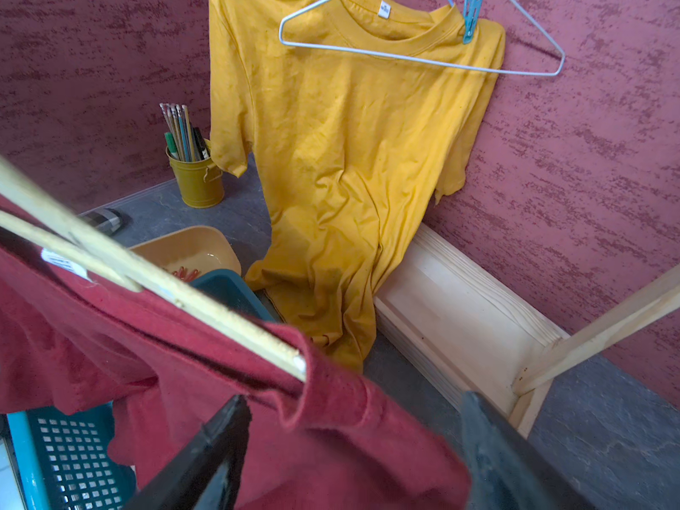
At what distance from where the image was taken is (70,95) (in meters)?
0.550

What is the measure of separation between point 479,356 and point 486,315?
92 millimetres

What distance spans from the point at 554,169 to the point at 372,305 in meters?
0.369

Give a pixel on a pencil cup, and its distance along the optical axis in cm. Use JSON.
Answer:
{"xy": [198, 179], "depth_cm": 61.9}

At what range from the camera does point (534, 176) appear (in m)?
0.483

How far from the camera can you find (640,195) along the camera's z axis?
1.298 feet

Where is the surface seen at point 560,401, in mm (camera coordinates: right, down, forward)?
(387, 240, 489)

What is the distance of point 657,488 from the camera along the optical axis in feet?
1.392

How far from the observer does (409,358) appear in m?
0.500

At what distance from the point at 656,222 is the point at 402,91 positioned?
416 millimetres

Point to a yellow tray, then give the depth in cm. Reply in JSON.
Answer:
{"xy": [196, 249], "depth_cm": 57.4}

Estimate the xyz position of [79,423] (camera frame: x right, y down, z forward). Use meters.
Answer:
(-0.319, 0.193, 0.368)

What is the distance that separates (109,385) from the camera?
29.6cm

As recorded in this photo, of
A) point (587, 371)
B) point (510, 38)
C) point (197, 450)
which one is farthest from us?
point (587, 371)

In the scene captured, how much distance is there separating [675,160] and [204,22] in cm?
86.9

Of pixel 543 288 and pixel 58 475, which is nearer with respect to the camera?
pixel 58 475

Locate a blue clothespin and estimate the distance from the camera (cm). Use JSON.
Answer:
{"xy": [470, 18], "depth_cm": 36.9}

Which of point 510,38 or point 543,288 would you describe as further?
point 543,288

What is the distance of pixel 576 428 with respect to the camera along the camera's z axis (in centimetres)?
46.5

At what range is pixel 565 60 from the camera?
385 mm

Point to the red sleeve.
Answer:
(347, 423)
